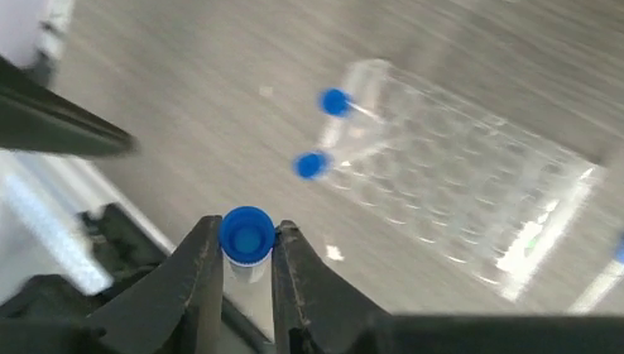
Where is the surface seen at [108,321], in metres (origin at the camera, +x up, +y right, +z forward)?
(-0.021, -0.029, 0.076)

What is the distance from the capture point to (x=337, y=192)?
1.208 ft

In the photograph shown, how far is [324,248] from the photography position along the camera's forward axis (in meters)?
0.383

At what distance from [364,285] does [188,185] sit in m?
0.163

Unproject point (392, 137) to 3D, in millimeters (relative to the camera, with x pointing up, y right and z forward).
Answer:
(24, 47, 336)

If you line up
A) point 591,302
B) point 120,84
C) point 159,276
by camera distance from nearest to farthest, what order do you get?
point 159,276
point 591,302
point 120,84

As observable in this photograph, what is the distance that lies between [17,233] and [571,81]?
57.1cm

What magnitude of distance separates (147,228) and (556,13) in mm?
355

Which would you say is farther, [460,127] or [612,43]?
[460,127]

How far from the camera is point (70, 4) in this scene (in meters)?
0.464

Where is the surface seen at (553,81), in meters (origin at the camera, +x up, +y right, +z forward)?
(0.049, 0.121, 0.288)

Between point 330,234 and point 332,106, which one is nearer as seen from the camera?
point 332,106

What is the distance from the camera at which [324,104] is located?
262mm

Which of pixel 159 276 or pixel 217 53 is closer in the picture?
pixel 159 276

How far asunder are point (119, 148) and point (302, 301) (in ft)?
0.461

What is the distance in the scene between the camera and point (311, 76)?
1.172ft

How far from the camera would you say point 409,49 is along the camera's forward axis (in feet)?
1.053

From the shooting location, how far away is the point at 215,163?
1.369 ft

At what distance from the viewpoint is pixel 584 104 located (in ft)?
0.931

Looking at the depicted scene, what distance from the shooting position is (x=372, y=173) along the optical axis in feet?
1.146

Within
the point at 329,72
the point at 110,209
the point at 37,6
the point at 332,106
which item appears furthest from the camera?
the point at 37,6

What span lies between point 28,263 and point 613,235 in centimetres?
56.6

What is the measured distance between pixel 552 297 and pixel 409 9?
0.178 metres
